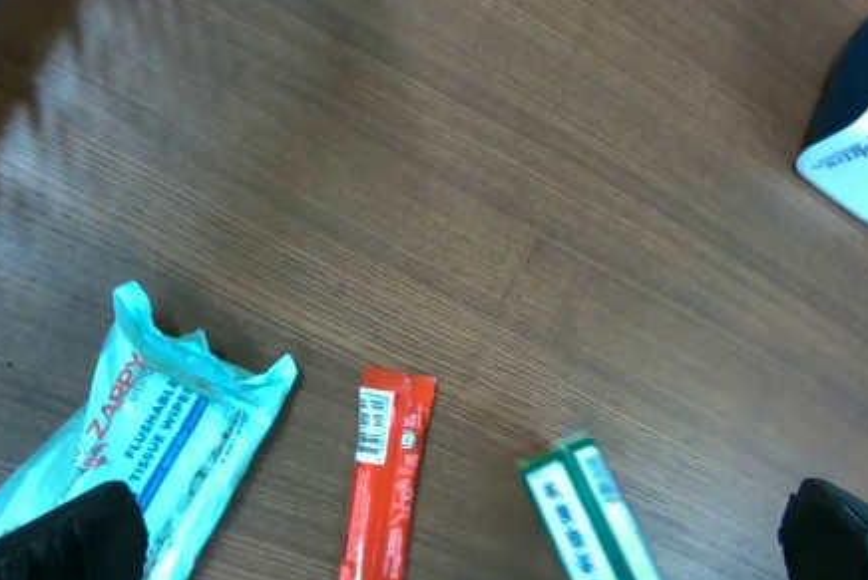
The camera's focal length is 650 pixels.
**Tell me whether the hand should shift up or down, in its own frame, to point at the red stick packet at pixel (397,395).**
For pointing at the red stick packet at pixel (397,395), the required vertical shift in the end effector's frame is down.

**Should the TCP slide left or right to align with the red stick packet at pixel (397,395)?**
I'd say left.

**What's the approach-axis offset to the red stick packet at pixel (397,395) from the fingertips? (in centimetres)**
The red stick packet at pixel (397,395) is 17.4cm ahead.

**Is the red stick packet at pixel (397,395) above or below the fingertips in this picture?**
The red stick packet at pixel (397,395) appears above the fingertips in the picture.

